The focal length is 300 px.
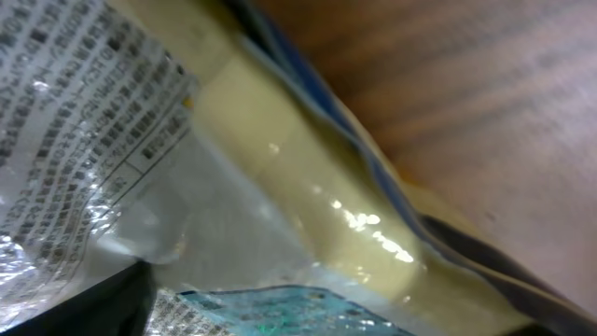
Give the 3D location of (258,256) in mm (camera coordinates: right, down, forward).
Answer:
(-11, 26, 89)

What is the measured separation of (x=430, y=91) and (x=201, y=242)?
0.244ft

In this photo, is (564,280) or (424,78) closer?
(424,78)

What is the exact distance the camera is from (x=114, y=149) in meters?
0.077

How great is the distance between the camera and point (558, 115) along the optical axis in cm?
7.4

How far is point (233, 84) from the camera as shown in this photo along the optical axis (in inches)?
2.98

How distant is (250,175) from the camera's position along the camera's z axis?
0.263 ft

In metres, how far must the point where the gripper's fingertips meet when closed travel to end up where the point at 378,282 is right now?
0.026

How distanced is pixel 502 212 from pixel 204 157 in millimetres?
92

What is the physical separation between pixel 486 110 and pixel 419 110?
16 mm

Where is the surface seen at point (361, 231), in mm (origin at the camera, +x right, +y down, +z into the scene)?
(20, 20, 92)

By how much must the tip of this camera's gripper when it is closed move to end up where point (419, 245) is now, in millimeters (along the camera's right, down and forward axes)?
(40, -9, 2)

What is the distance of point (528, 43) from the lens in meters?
0.066

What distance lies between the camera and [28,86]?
0.067m

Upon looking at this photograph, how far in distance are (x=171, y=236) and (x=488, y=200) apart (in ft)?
0.315

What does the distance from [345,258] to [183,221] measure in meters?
0.049

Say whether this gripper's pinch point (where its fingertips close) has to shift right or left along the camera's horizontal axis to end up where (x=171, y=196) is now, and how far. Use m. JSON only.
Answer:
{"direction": "left", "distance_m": 0.035}

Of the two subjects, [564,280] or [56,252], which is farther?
[564,280]

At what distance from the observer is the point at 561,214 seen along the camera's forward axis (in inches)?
3.69

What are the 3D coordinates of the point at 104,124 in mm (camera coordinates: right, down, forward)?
(-47, -10, 74)

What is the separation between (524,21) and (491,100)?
17 mm

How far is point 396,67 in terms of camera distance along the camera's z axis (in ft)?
0.232

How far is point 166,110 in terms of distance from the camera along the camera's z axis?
0.074 meters
